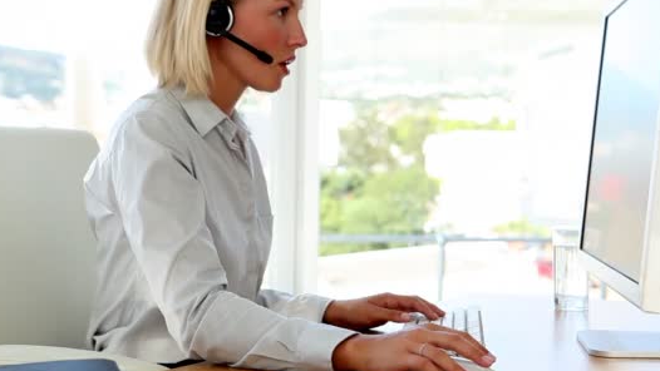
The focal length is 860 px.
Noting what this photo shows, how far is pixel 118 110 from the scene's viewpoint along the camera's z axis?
7.68 ft

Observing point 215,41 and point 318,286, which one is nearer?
point 215,41

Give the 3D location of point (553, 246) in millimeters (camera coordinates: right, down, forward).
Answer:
(390, 106, 1498)

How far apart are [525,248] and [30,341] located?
10.9 feet

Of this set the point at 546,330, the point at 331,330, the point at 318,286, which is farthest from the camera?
the point at 318,286

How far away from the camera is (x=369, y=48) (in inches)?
165

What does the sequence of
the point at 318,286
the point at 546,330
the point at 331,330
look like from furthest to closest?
the point at 318,286 > the point at 546,330 > the point at 331,330

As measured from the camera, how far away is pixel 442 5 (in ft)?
13.7

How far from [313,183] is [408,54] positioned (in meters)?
1.90

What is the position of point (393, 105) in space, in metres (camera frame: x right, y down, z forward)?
(0.33, -0.41, 4.47)

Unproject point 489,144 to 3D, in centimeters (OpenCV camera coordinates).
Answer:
(81, -21, 437)

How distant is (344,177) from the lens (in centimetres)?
446

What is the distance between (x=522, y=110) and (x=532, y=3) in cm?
55

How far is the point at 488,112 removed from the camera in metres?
4.44

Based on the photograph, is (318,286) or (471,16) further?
(471,16)

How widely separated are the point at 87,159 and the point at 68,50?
92cm

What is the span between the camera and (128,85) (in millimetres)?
2368

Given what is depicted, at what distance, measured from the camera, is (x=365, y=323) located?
50.5 inches

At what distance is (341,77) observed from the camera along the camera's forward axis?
4.29 meters

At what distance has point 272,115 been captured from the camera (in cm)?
261

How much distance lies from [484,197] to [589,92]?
28.2 inches

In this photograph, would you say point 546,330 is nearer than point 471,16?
Yes

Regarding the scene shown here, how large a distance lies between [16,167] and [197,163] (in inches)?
11.9
